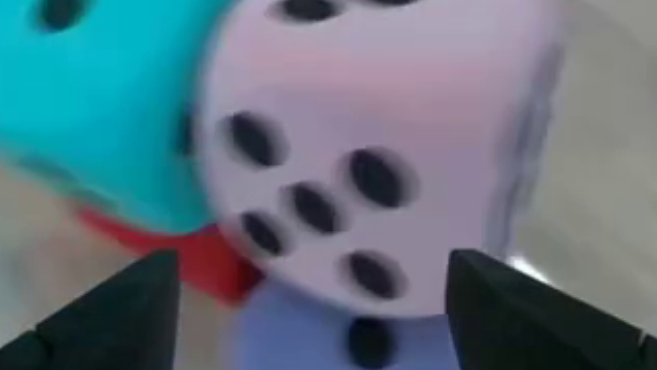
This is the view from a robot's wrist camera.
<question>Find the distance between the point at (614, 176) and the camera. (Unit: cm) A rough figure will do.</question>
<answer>30 centimeters</answer>
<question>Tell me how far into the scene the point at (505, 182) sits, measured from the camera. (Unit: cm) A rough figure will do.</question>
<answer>16 centimeters</answer>
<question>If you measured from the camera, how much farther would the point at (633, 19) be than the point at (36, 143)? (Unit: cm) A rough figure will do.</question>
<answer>16 centimeters</answer>
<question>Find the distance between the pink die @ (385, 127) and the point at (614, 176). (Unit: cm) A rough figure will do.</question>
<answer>18 centimeters</answer>
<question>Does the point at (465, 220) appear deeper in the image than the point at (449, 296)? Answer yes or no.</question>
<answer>Yes</answer>
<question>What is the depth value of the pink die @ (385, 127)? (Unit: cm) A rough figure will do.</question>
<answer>15 centimeters</answer>
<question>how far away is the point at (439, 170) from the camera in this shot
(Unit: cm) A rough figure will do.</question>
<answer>15 centimeters</answer>
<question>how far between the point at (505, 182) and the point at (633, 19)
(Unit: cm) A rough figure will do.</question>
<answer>21 centimeters</answer>
